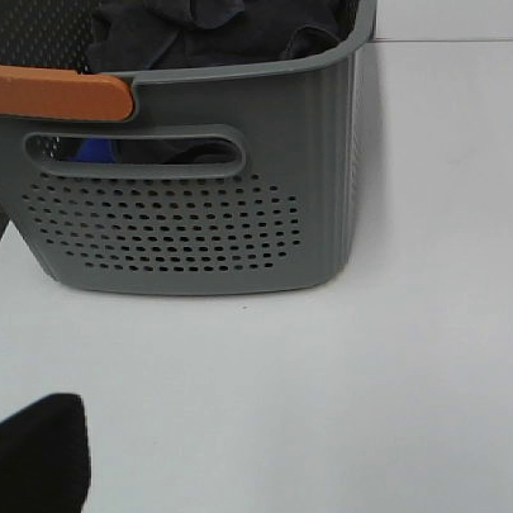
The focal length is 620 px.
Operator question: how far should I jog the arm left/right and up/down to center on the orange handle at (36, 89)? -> Translate 14.9 cm to the left and 4.8 cm up.
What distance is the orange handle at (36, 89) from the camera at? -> That's 31.2 cm.
